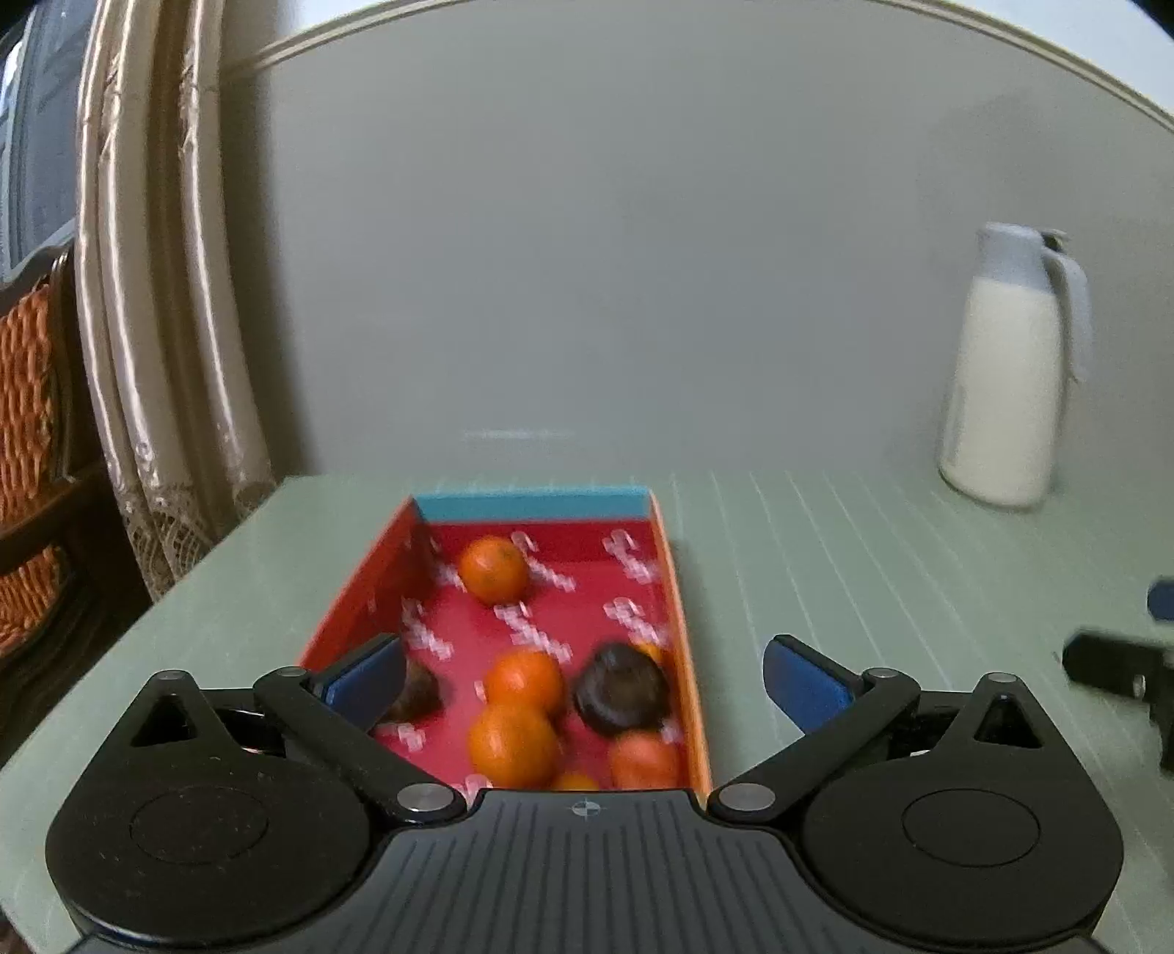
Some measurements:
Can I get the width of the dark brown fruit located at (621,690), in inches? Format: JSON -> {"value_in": 1.7}
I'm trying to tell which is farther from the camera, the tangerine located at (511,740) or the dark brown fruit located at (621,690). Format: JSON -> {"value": "dark brown fruit"}
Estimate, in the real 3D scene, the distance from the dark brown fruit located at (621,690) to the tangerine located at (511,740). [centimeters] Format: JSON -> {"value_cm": 5.9}
